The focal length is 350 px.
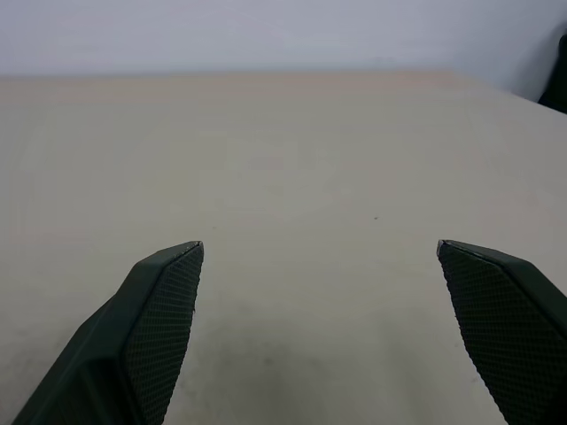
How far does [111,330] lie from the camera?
0.200 feet

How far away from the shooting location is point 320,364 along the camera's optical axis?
0.149 m

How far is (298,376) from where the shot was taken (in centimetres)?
14.5

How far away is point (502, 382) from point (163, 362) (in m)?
0.072

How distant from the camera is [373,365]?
14.3 cm

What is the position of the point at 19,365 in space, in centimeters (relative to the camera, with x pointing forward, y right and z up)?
(15.3, -11.6, -6.7)

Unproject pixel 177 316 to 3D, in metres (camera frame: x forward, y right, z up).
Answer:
(0.082, -0.024, -0.024)

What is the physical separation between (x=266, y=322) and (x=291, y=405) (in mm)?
38

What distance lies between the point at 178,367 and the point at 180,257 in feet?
0.085

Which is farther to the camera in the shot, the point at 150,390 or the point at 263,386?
the point at 263,386

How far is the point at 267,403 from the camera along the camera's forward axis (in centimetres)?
13.6

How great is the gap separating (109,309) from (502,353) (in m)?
0.081

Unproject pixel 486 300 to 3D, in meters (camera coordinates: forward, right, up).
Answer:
(0.080, 0.047, -0.020)

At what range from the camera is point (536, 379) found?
6.5 centimetres

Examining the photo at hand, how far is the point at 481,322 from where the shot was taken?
83mm

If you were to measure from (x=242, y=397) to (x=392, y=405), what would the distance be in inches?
2.22

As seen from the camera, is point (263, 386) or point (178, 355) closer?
point (178, 355)

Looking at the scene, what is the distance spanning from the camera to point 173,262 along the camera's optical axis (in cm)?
8.1

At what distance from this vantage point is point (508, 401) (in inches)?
2.87
